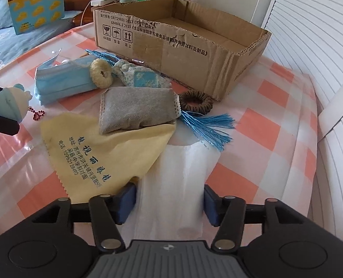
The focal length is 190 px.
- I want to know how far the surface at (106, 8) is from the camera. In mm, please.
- The surface at (106, 8) sits about 266 millimeters away.
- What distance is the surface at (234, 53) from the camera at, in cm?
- Somewhere near 18.6 centimeters.
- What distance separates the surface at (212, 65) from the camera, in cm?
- Looks like 20.9 centimeters.
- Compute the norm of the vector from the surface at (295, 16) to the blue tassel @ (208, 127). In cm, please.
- Just about 62.4 centimeters.
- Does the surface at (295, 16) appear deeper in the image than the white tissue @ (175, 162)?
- yes
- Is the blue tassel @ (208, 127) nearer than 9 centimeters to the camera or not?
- no
